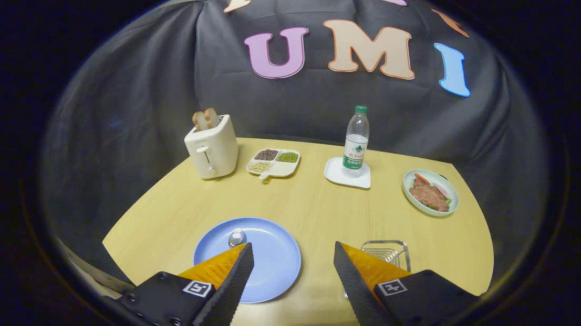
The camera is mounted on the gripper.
what depth is pixel 380,107 at
No need to be exact. Answer in a sentence. The camera is 559 millimeters from pixel 380,107.
Report the depth value at pixel 222,89. No need to be exact. Tell me briefly. 744 millimeters.
Estimate depth: pixel 397,278. No need to be exact. Answer in a sentence. That's 63 millimeters.
At what distance from the camera does pixel 150,175 appear? No need to be exact. Tell me briefly. Around 689 millimeters.
How far from the camera would you say pixel 330,84 is? No need to be exact. Tell me briefly. 582 millimeters.
How far from the camera would you say pixel 305,251 is? No need to be exact. Tell me briefly. Close to 280 millimeters.
